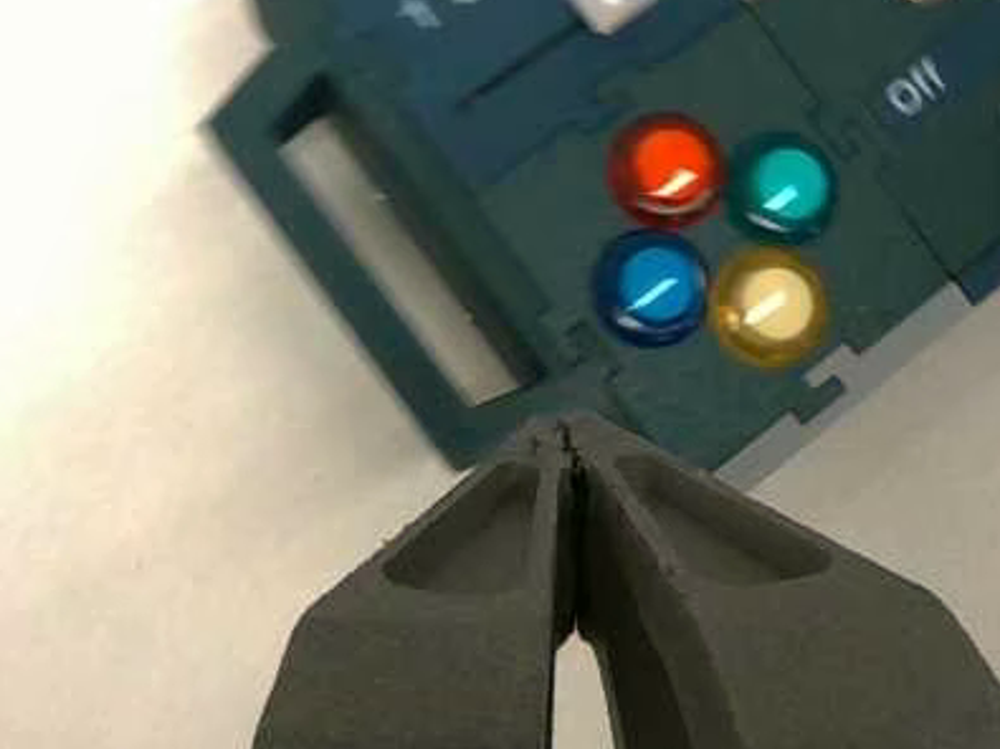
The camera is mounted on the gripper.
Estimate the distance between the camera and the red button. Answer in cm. 30.1
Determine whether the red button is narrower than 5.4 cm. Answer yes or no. Yes.
